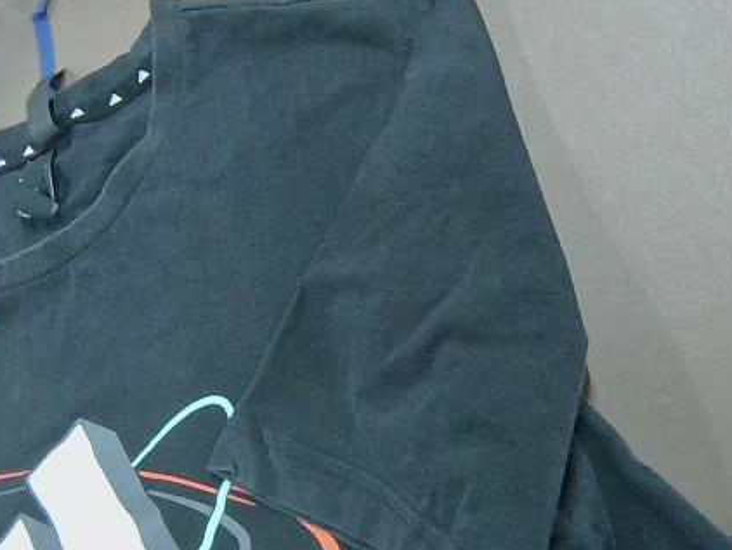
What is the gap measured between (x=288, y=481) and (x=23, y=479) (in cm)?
13.9

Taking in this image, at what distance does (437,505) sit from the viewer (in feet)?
0.829

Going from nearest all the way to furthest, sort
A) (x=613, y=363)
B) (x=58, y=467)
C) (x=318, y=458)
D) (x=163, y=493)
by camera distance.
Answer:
(x=613, y=363) → (x=318, y=458) → (x=163, y=493) → (x=58, y=467)

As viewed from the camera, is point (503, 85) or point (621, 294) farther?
point (503, 85)

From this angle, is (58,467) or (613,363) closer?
(613,363)

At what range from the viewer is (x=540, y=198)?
0.991 feet

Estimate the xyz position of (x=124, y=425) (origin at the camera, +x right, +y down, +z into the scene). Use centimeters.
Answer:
(-10.7, 6.7, 35.6)

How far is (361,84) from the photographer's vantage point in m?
0.361

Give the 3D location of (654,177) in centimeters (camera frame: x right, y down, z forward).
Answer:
(10.7, -3.6, 29.7)

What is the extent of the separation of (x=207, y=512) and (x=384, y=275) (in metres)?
0.122

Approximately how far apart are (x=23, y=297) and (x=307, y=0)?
197 mm

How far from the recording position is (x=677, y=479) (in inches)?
10.31

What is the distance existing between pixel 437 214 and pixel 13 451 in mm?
229

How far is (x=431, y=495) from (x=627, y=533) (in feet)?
0.216

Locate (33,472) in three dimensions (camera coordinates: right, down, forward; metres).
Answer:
(-0.152, 0.091, 0.368)

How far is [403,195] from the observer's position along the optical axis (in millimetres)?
328

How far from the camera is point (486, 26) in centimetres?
34.6

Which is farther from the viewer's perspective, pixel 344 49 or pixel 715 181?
pixel 344 49

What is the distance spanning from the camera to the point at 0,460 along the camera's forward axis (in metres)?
0.378

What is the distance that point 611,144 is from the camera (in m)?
0.308

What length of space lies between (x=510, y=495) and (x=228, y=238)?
18.1 cm

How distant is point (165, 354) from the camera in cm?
35.9

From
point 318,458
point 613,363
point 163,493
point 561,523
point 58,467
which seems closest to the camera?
point 561,523
